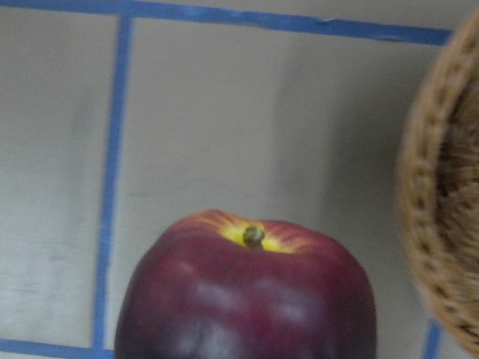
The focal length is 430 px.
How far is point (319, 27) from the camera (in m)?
0.269
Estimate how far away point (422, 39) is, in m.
0.268
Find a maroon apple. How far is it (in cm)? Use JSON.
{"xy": [246, 329], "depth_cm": 11.5}
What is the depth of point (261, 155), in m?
0.283
